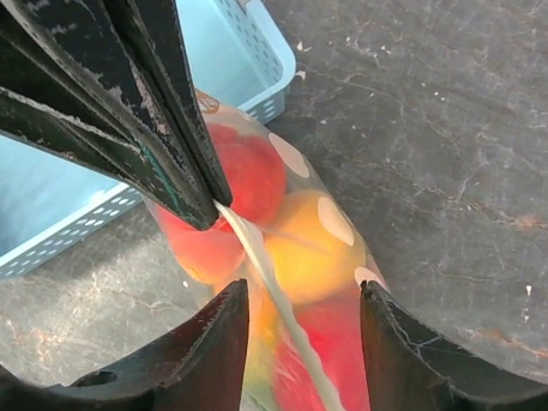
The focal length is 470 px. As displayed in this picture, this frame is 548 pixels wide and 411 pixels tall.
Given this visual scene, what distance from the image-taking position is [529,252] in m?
0.380

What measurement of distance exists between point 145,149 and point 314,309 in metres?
0.111

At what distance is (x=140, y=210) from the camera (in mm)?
406

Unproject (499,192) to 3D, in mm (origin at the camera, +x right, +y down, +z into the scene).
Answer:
(193, -11, 387)

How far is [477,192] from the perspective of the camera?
38.9 centimetres

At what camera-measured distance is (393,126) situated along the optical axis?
0.400m

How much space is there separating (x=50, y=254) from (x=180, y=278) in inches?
4.17

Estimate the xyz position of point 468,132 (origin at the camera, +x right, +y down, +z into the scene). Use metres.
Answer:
(0.167, -0.063, 0.395)

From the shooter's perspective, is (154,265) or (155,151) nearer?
(155,151)

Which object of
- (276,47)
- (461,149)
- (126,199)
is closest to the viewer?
(276,47)

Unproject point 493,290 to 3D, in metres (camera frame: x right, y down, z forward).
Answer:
(0.185, 0.072, 0.378)

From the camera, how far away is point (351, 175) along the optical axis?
39.7 centimetres

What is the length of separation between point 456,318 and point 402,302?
47mm

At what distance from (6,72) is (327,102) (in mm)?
309

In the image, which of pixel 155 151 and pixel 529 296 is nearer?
pixel 155 151

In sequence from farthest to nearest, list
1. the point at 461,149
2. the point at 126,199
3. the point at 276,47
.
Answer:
the point at 461,149
the point at 126,199
the point at 276,47

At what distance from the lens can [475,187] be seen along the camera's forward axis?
1.277ft

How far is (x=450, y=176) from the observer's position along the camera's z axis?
1.285 feet

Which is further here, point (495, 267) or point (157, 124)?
point (495, 267)

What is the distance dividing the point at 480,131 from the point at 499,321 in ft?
0.536

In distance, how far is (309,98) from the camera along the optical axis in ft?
1.337

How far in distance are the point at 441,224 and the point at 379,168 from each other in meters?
0.071

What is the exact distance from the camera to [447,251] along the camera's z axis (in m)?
0.384
